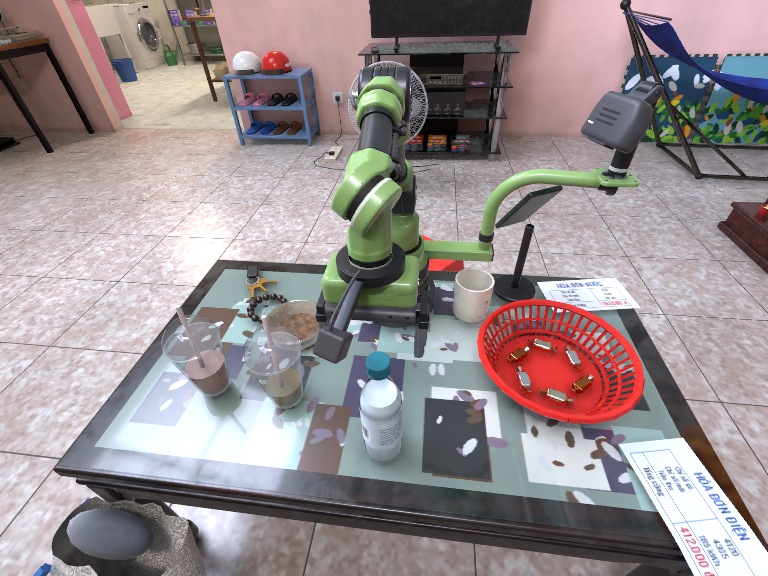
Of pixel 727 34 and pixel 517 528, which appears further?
pixel 727 34

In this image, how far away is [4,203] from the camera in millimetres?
2421

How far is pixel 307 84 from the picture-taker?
3.044 metres

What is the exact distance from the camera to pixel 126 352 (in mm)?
1408

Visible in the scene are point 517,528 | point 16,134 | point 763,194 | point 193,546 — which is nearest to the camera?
point 517,528

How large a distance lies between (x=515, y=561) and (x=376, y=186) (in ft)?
3.216

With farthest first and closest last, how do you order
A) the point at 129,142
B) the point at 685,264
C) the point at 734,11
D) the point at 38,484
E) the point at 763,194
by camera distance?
1. the point at 129,142
2. the point at 734,11
3. the point at 763,194
4. the point at 685,264
5. the point at 38,484

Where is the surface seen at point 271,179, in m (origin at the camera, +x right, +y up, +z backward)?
(-0.789, 0.760, -2.585)

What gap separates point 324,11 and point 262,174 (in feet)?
4.241

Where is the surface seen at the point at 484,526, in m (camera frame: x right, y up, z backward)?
(0.145, -0.344, -0.532)

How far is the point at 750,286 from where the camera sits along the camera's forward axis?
5.205ft

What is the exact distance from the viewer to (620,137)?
1.772 ft

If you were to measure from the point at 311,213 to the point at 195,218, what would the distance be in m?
0.689

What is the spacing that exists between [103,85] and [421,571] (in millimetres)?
4415

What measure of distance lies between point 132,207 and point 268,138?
1218 millimetres

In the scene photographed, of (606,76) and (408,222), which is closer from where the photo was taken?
(408,222)

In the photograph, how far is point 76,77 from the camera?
3.237 m

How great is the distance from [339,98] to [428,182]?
1237 millimetres

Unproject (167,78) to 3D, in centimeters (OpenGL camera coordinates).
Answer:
(-320.1, 309.7, -545.3)

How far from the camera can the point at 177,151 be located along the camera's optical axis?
307.3cm

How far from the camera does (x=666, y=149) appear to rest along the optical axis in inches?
106.67

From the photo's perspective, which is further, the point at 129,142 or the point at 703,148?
the point at 129,142

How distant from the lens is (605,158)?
269.2cm
